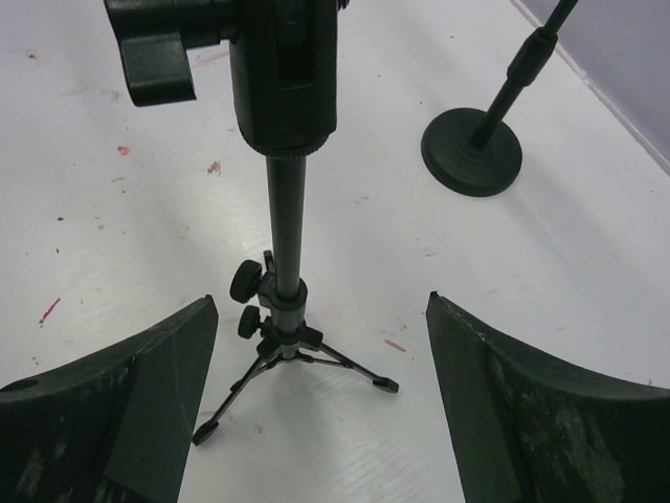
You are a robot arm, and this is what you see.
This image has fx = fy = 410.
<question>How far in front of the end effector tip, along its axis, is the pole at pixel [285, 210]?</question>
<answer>0.5 in.</answer>
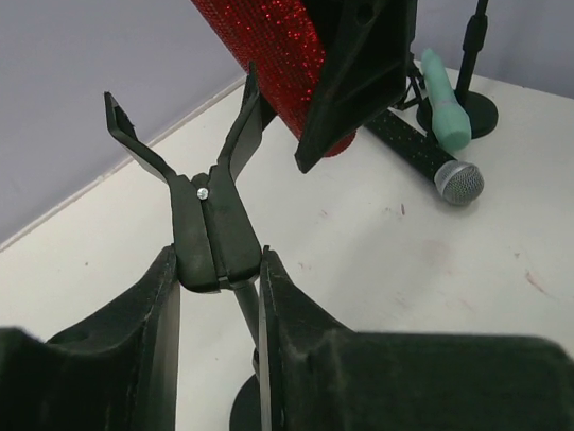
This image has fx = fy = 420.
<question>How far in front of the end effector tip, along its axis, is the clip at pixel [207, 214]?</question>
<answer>0.2 in.</answer>
